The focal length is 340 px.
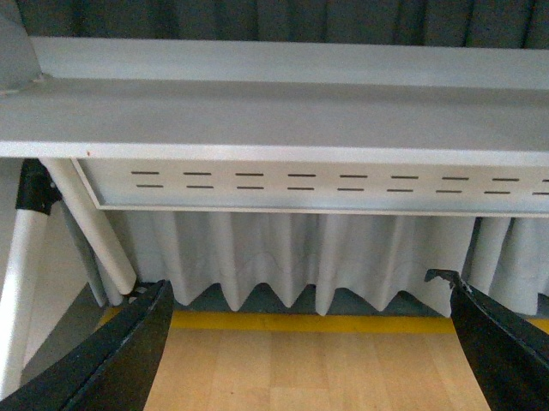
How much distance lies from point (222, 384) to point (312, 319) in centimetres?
24.8

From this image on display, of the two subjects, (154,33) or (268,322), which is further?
(268,322)

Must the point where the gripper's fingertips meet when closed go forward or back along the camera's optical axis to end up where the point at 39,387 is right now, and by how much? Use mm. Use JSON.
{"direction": "back", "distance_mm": 40}

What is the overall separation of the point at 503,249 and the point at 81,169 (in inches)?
33.22

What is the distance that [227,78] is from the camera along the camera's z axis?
577mm

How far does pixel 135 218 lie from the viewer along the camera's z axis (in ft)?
2.396

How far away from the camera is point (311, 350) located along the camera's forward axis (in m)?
0.752

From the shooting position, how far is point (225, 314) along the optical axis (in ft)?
2.688

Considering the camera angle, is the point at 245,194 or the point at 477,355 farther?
the point at 245,194

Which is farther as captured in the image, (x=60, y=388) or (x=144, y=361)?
(x=144, y=361)

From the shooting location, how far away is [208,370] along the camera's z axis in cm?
71.6

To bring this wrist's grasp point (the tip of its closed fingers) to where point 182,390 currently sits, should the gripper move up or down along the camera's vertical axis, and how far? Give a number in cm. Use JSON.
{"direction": "down", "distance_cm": 34.0}

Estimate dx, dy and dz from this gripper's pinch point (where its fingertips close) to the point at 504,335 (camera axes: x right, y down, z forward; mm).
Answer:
(43, 7, -26)

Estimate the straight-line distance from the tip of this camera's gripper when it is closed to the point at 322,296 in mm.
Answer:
735

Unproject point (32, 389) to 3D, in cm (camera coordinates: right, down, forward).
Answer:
(-4.4, 3.2, 6.1)

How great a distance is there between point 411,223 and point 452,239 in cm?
8.8

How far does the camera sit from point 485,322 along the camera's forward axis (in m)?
0.081

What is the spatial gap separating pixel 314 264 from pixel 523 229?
17.40 inches

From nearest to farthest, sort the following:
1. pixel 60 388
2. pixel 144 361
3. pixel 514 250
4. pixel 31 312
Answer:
pixel 60 388 < pixel 144 361 < pixel 31 312 < pixel 514 250

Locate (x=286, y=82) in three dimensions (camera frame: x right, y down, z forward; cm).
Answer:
(2.2, -21.9, 58.5)

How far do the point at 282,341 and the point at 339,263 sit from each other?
220 millimetres

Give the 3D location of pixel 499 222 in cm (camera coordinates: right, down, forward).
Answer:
(45.8, 2.4, 68.9)

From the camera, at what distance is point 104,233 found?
663mm

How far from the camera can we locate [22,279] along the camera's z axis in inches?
20.93

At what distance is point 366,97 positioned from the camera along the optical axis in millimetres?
545

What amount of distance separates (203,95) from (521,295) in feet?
2.468

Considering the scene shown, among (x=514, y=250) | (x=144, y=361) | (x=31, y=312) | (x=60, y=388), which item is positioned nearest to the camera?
(x=60, y=388)
